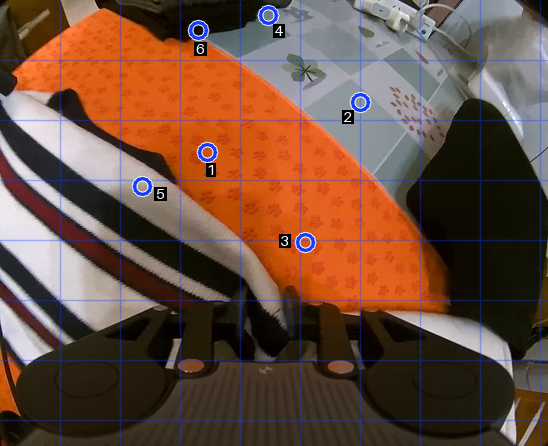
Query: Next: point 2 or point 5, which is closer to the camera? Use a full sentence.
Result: Measured from the camera, the closer of point 2 and point 5 is point 5.
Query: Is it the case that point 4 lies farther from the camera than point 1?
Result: yes
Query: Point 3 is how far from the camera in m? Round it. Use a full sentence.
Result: Along the camera's viewing axis, point 3 is 0.20 m out.
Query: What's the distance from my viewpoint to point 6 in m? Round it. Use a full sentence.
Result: Point 6 sits 0.23 m from the camera.
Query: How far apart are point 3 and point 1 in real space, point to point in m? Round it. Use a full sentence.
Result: As the crow flies, point 3 to point 1 is 0.11 m.
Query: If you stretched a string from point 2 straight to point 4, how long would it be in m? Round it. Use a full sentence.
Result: The estimated distance from point 4 to point 2 is 0.19 m.
